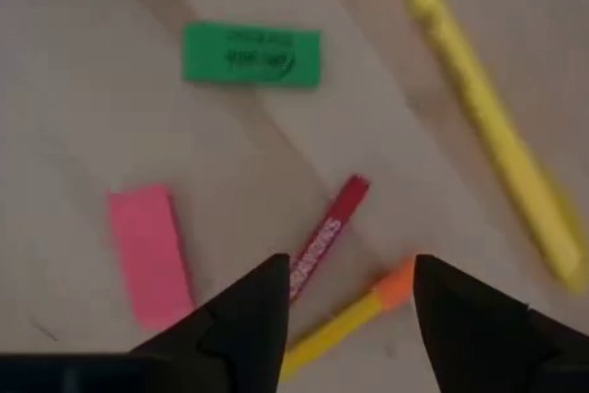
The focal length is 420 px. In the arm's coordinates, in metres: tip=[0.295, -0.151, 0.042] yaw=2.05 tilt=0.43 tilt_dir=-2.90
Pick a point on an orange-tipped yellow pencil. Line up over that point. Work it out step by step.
Orange-tipped yellow pencil: at (389, 293)
Spot straight below the gripper: (335, 264)
Offset right in the picture ≈ 0.019 m
Offset up in the picture ≈ -0.010 m
Picture right, in the arm's axes = (cos(yaw), sin(yaw)) = (cos(2.05), sin(2.05)) = (-0.461, 0.887)
Picture up, in the arm's axes = (-sin(yaw), cos(yaw)) = (-0.887, -0.461)
Move = offset right × picture right + offset up × picture up = 0.019 × (-0.461, 0.887) + (-0.010) × (-0.887, -0.461) = (0.000, 0.021) m
New position = tip + move = (0.295, -0.151) + (0.000, 0.021) = (0.295, -0.130) m
Length of the move = √(0.000² + 0.021²) = 0.021 m
Lined up to begin with (within 0.02 m)? 0.021 ≥ 0.02, so no
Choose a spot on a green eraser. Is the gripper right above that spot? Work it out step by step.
Green eraser: at (233, 52)
Spot straight below the gripper: (335, 264)
Offset right in the picture ≈ -0.037 m
Offset up in the picture ≈ 0.074 m
Picture right, in the arm's axes = (cos(yaw), sin(yaw)) = (cos(2.05), sin(2.05)) = (-0.461, 0.887)
Picture up, in the arm's axes = (-sin(yaw), cos(yaw)) = (-0.887, -0.461)
Move = offset right × picture right + offset up × picture up = -0.037 × (-0.461, 0.887) + 0.074 × (-0.887, -0.461) = (-0.049, -0.067) m
New position = tip + move = (0.295, -0.151) + (-0.049, -0.067) = (0.246, -0.218) m
Length of the move = √((-0.049)² + (-0.067)²) = 0.083 m
Lined up (within 0.02 m)? 0.083 ≥ 0.02, so no
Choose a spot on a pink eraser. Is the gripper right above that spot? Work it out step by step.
Pink eraser: at (150, 245)
Spot straight below the gripper: (335, 264)
Offset right in the picture ≈ -0.064 m
Offset up in the picture ≈ 0.007 m
Picture right, in the arm's axes = (cos(yaw), sin(yaw)) = (cos(2.05), sin(2.05)) = (-0.461, 0.887)
Picture up, in the arm's axes = (-sin(yaw), cos(yaw)) = (-0.887, -0.461)
Move = offset right × picture right + offset up × picture up = -0.064 × (-0.461, 0.887) + 0.007 × (-0.887, -0.461) = (0.023, -0.060) m
New position = tip + move = (0.295, -0.151) + (0.023, -0.060) = (0.318, -0.211) m
Length of the move = √(0.023² + (-0.060)²) = 0.064 m
Lined up (within 0.02 m)? 0.064 ≥ 0.02, so no
